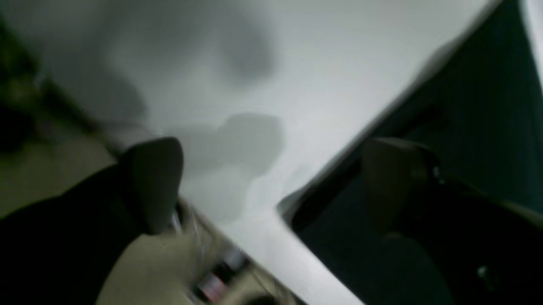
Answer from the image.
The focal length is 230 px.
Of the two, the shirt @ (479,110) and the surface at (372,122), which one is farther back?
The shirt @ (479,110)
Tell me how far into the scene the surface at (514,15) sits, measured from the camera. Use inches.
8.5 in
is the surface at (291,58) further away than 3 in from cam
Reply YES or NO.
YES
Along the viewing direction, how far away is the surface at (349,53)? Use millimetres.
172 mm
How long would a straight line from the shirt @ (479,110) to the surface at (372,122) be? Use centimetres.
13.0 cm
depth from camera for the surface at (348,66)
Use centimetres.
17.6 cm
